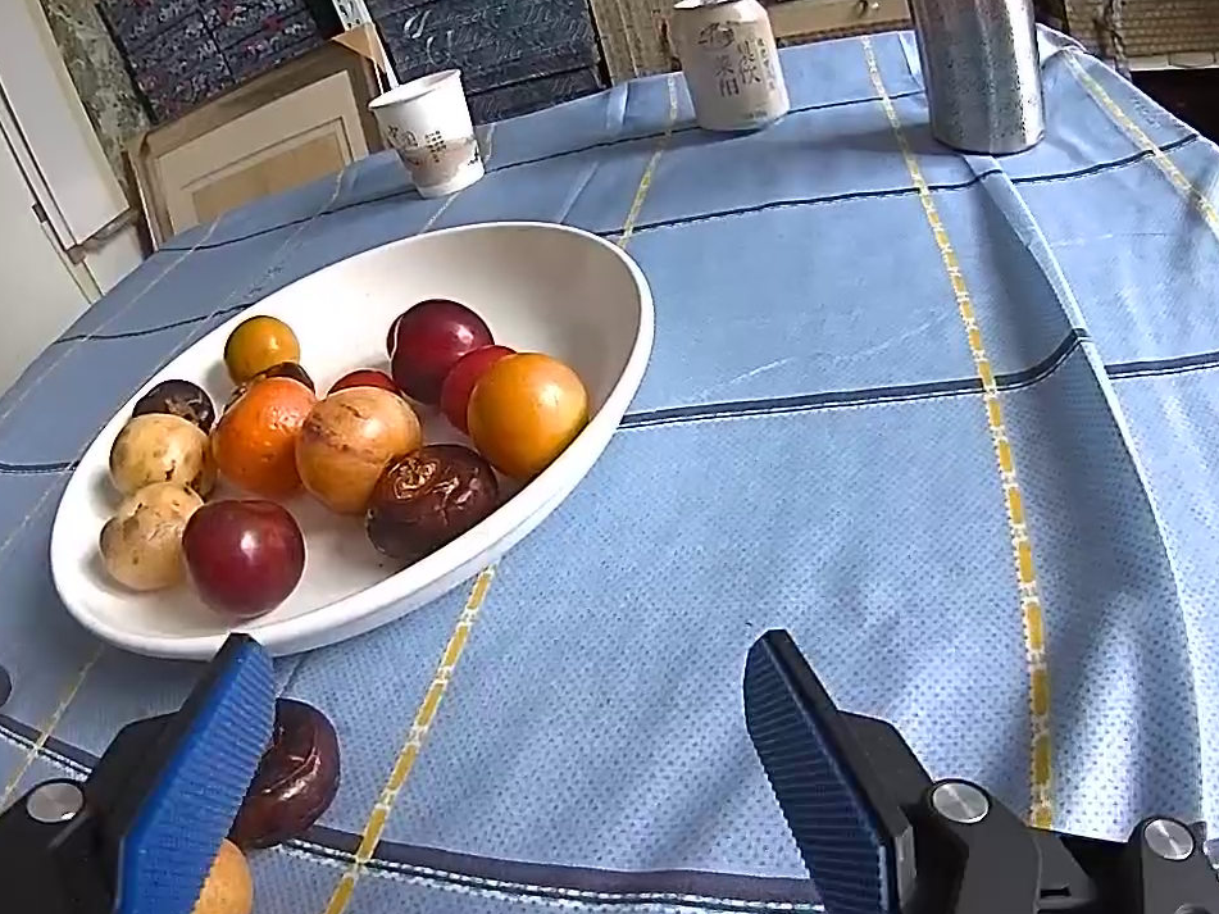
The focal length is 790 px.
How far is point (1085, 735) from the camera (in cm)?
12.4
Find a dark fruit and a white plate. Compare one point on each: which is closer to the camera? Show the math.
Dark fruit: pixel (432, 494), depth ≈ 23.0 cm
White plate: pixel (560, 291), depth ≈ 33.1 cm
Compare the depths: 23.0 < 33.1
Answer: dark fruit
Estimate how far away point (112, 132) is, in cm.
153.7
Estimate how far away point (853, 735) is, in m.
0.084
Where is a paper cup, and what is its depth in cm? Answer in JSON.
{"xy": [426, 118], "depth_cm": 53.6}
